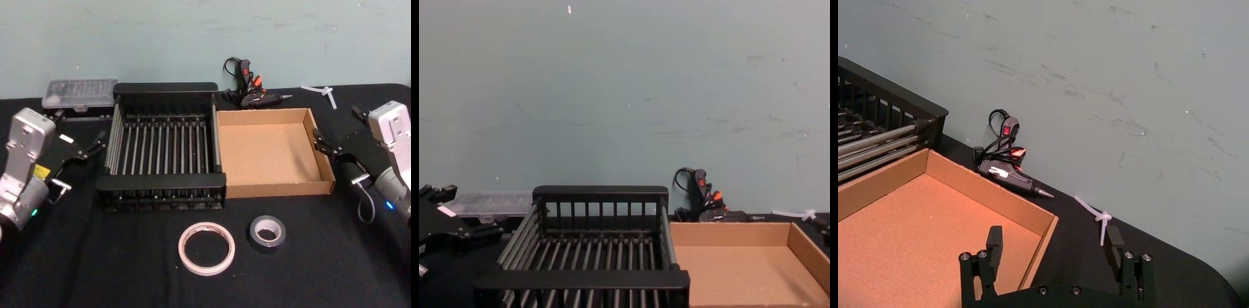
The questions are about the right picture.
Estimate the camera's range to the brown box at (909, 218). Measure in centimetres. A rough figure will do. Write numbers in words.
Twenty-eight centimetres

Distance of the spot at pixel (1048, 34) from the lens? Measure in centimetres. A rough figure will do. Write numbers in words.
Thirty-six centimetres

checking depth order, the spot at pixel (987, 89) or the spot at pixel (1159, 72) nearer the camera?
The spot at pixel (1159, 72)

Which one is farther, camera-wise: the spot at pixel (880, 252) or the spot at pixel (1089, 229)?
The spot at pixel (1089, 229)

Estimate the distance between the camera and the spot at pixel (1105, 273). Measure in centimetres. A rough figure will do. Write numbers in words.
Thirty-two centimetres

camera to the spot at pixel (1128, 71) distance pls
Measure in centimetres. A rough figure will do. Write numbers in words.
Thirty-four centimetres

